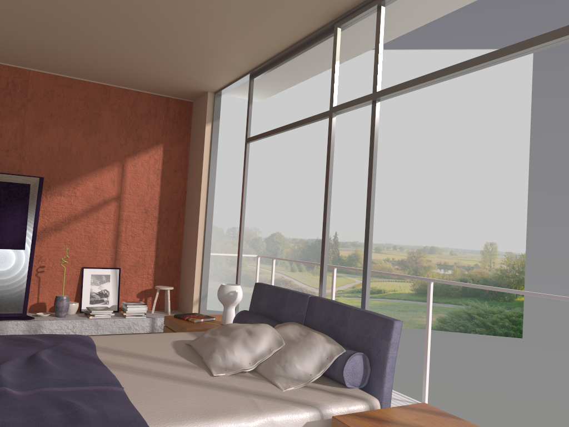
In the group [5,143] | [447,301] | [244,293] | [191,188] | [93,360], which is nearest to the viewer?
[93,360]

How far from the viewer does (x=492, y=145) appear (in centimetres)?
2187

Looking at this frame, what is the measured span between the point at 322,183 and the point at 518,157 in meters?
8.71

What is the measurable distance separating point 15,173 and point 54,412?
4643mm

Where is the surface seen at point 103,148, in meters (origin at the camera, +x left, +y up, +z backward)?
(2.30, 0.83, -6.26)

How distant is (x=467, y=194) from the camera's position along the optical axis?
71.9 ft

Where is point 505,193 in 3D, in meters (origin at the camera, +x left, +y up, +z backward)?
(-9.71, 0.87, -21.66)

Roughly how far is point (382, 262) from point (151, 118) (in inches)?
683

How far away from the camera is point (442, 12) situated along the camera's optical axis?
3.83m

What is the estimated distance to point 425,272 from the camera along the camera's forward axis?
2205 cm

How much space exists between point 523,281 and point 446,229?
388cm

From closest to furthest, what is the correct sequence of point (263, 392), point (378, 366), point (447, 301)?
point (263, 392) → point (378, 366) → point (447, 301)

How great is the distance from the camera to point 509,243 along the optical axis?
70.6 feet

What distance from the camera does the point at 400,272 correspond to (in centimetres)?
2222

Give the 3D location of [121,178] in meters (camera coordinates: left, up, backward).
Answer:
(2.10, 0.46, -6.37)

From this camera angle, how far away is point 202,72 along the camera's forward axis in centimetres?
560

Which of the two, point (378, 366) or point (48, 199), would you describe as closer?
point (378, 366)

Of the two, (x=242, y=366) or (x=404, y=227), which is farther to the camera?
(x=404, y=227)

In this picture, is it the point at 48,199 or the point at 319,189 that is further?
the point at 319,189

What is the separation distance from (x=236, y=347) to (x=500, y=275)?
2110 cm

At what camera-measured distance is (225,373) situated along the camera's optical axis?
106 inches

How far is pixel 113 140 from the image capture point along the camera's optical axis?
20.7 ft

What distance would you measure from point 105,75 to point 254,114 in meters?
18.2
